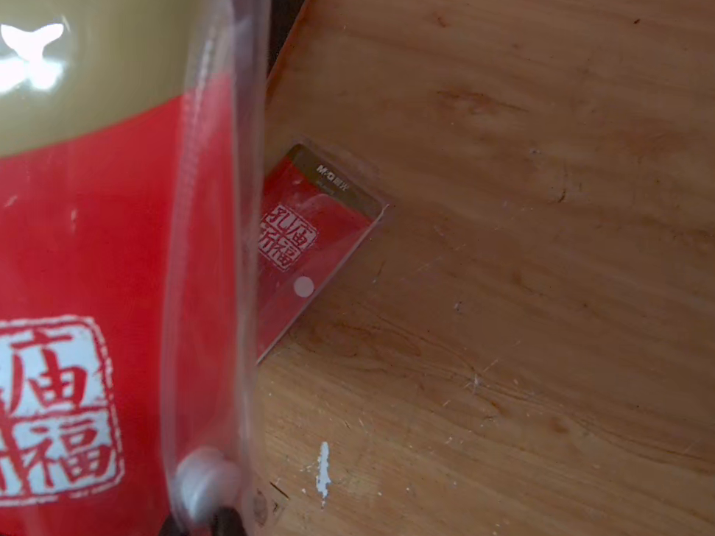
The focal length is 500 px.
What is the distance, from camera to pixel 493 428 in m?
0.329

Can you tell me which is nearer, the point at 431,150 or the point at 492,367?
the point at 492,367

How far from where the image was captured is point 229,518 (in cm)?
8.6

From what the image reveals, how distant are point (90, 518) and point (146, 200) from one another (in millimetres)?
58

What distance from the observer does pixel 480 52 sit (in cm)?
41.4

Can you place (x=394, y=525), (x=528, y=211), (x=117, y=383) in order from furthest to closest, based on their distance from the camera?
(x=528, y=211)
(x=394, y=525)
(x=117, y=383)

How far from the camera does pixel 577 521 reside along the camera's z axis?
321mm

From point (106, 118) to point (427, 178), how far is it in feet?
1.068

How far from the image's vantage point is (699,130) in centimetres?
41.2

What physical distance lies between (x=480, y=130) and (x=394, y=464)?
0.222m

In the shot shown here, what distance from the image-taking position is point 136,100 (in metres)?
0.062

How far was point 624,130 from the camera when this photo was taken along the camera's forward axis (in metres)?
0.405

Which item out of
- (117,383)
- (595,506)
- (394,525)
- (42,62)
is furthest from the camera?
(595,506)

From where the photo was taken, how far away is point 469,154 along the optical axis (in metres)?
0.384

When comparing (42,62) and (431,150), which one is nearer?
(42,62)

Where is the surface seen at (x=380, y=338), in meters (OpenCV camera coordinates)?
(0.009, 0.041, 0.334)

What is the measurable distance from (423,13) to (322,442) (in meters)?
0.313

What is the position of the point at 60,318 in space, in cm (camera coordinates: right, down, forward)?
(-4.4, 0.7, 6.5)

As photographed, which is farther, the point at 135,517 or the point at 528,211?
the point at 528,211

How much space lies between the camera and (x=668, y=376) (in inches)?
13.95

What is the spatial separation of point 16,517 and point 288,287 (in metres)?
0.252

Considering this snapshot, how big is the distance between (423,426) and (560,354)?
0.092 metres

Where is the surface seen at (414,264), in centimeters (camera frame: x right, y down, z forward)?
(3.1, -0.2, 35.3)
